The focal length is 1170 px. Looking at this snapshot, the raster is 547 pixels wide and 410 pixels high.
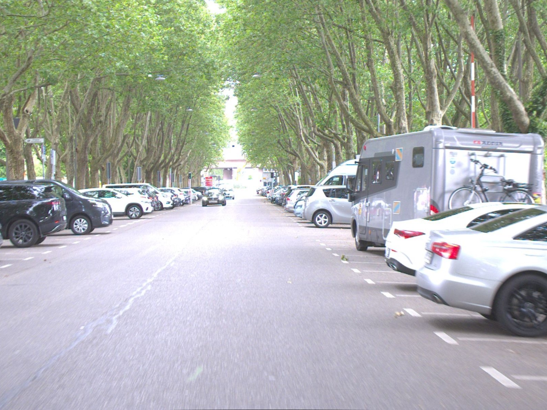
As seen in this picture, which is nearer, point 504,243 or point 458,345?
point 458,345

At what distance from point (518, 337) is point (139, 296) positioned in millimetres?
6159

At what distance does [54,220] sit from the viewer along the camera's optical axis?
32.3 m

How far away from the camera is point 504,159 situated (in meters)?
23.1

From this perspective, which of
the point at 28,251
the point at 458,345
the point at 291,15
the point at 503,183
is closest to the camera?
the point at 458,345

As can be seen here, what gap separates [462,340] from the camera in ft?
39.6

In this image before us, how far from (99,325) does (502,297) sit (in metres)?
4.46

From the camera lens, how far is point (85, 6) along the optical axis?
42473 mm

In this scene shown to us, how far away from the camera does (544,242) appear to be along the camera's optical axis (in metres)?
12.6

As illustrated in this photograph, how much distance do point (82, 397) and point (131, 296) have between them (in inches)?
328

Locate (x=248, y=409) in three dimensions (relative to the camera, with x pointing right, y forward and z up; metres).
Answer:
(-0.17, 8.19, -1.42)

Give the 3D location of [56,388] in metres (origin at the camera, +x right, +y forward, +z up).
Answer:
(-1.64, 8.85, -1.38)

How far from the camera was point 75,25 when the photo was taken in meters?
48.2

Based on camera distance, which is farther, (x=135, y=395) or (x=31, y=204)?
(x=31, y=204)

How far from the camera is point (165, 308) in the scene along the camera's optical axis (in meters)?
15.0

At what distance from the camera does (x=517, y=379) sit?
9.71 m

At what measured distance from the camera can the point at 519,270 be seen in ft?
40.5

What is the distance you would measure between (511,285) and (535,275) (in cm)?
46

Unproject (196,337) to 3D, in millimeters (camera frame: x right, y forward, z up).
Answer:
(-793, 12073, -1359)

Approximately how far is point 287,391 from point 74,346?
319 centimetres

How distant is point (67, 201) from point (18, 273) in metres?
10.6

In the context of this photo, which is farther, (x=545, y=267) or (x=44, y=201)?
(x=44, y=201)

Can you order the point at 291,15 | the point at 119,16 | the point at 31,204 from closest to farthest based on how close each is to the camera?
1. the point at 31,204
2. the point at 119,16
3. the point at 291,15
